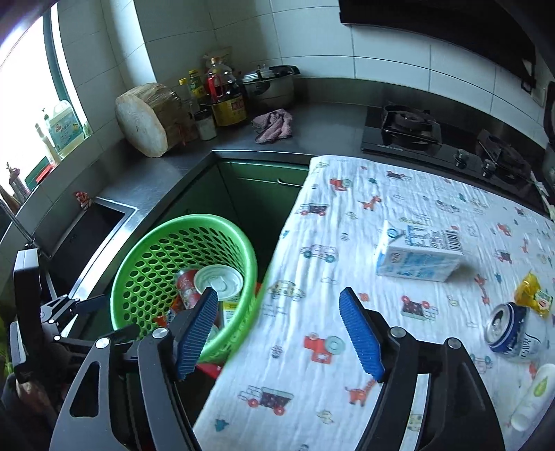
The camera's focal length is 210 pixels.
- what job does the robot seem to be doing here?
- sorting items off the table
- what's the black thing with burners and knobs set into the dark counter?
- it's a gas hob.
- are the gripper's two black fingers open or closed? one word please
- open
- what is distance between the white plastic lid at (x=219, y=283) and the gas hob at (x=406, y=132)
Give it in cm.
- 66 centimeters
